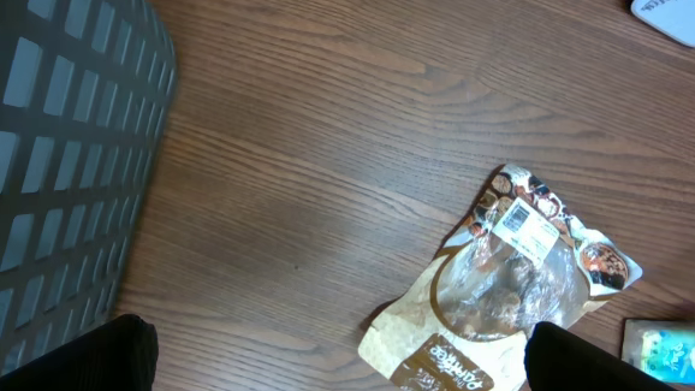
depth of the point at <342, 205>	37 cm
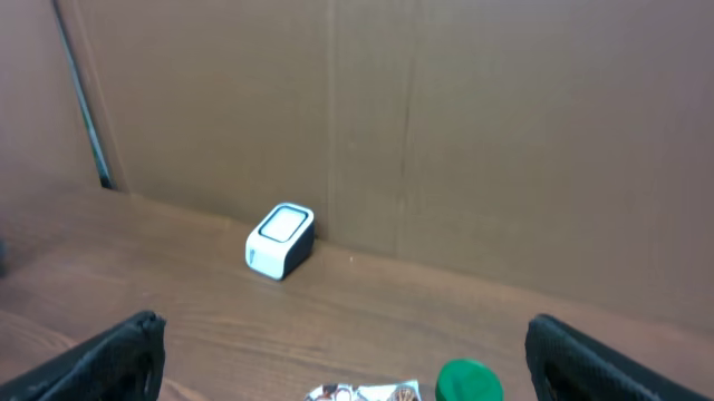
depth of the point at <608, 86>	47 cm
